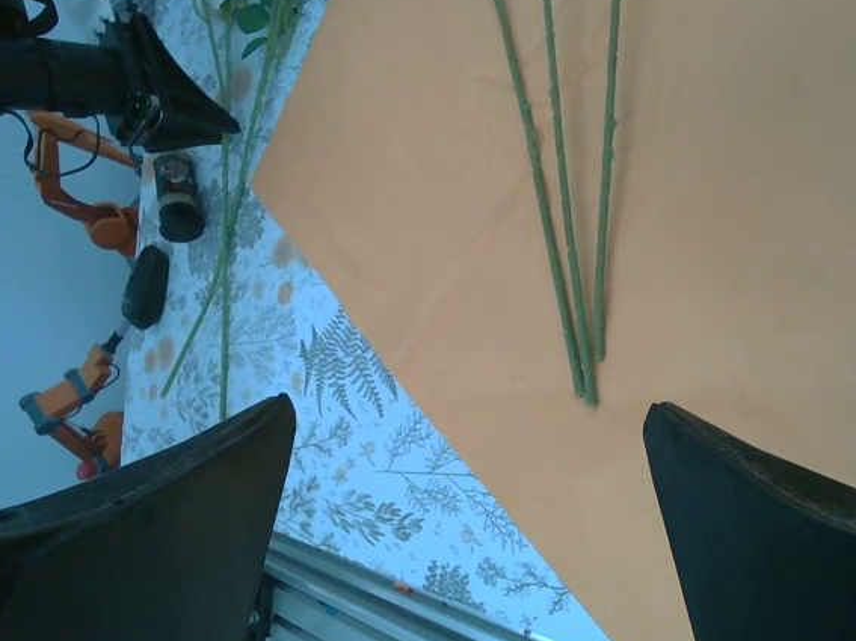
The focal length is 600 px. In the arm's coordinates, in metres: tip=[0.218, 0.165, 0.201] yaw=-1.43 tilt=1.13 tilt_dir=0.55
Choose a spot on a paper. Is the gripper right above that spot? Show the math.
Paper: at (781, 275)
Spot straight below the gripper: (714, 409)
Gap right in the image ≈ 0.033 m
Gap up in the image ≈ 0.063 m
Image right, in the arm's axes = (cos(yaw), sin(yaw)) = (cos(-1.43), sin(-1.43)) = (0.140, -0.990)
Image up, in the arm's axes = (-sin(yaw), cos(yaw)) = (0.990, 0.140)
Move = gap right * image right + gap up * image up = 0.033 * (0.140, -0.990) + 0.063 * (0.990, 0.140) = (0.067, -0.024) m
New position = tip + move = (0.218, 0.165) + (0.067, -0.024) = (0.285, 0.141) m
Length of the move = sqrt(0.067^2 + (-0.024)^2) = 0.071 m
Lined up (within 0.02 m)? 0.071 >= 0.02, so no
